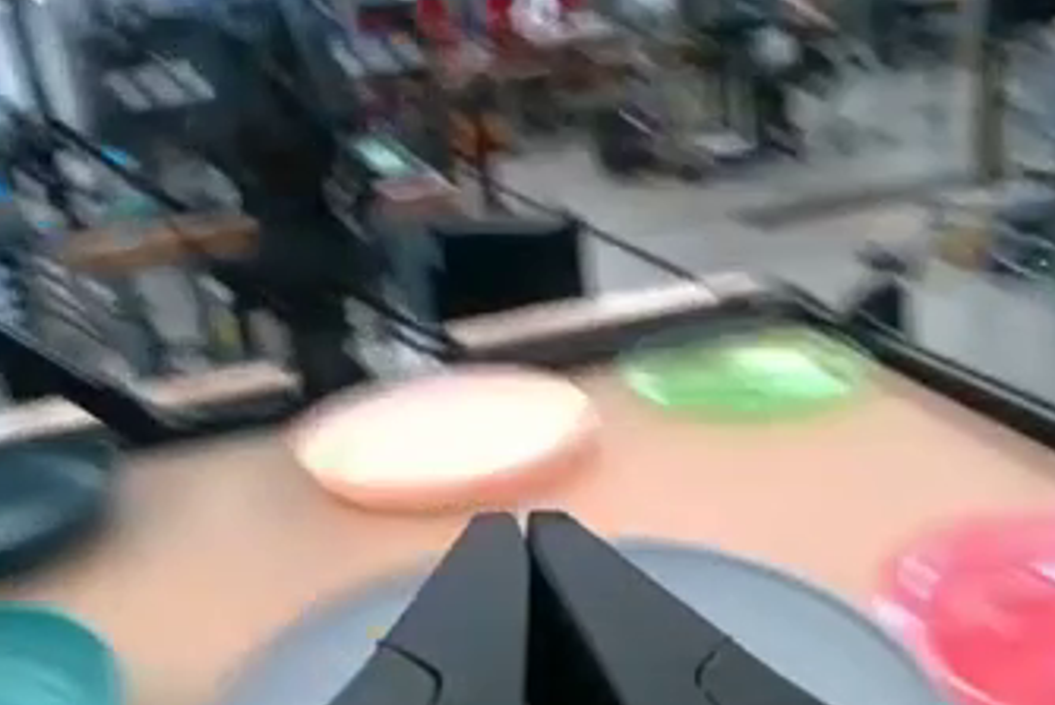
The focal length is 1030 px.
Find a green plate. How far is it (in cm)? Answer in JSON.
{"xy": [743, 374], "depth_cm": 69.2}
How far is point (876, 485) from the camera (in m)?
0.53
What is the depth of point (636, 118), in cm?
457.8
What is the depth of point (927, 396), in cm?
62.4
